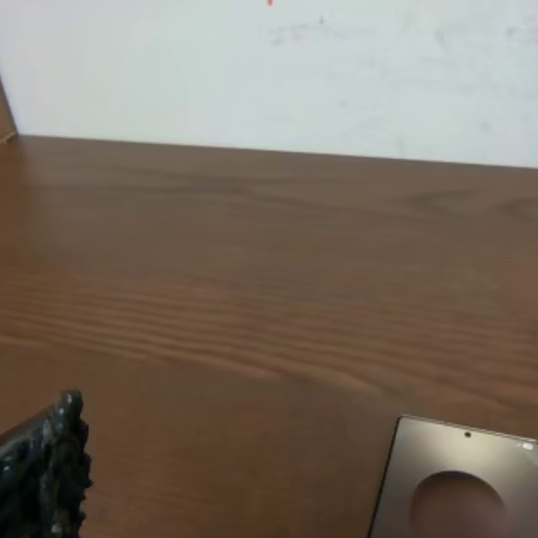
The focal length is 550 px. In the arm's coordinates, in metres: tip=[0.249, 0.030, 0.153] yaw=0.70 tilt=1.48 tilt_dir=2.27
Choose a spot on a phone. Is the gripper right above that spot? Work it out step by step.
Phone: at (460, 480)
Going straight down, the gripper lands: below the picture
Gap right in the picture ≈ 0.060 m
Gap up in the picture ≈ 0.106 m
Picture right, in the arm's axes = (cos(yaw), sin(yaw)) = (cos(0.70), sin(0.70)) = (0.765, 0.644)
Picture up, in the arm's axes = (-sin(yaw), cos(yaw)) = (-0.644, 0.765)
Move = gap right × picture right + gap up × picture up = 0.060 × (0.765, 0.644) + 0.106 × (-0.644, 0.765) = (-0.022, 0.120) m
Target = tip + move = (0.249, 0.030) + (-0.022, 0.120) = (0.227, 0.150) m
Distance to move = √((-0.022)² + 0.120²) = 0.122 m
Lined up (within 0.02 m)? 0.122 ≥ 0.02, so no
